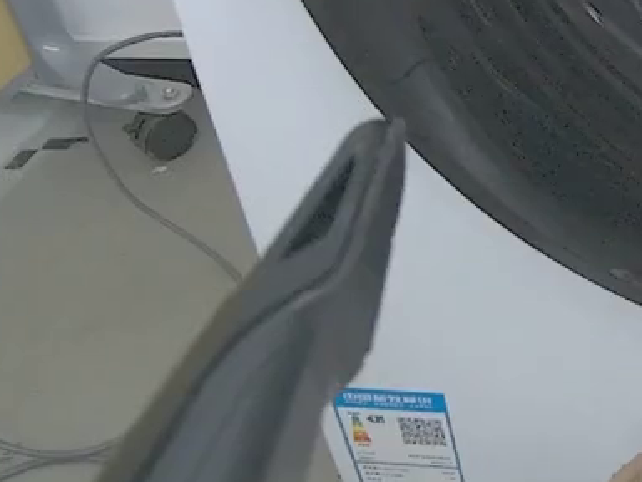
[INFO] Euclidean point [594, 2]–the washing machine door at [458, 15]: 5 cm
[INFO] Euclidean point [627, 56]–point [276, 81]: 15 cm
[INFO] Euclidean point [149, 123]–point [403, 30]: 76 cm
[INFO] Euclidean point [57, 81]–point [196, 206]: 28 cm
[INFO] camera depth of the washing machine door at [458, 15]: 29 cm
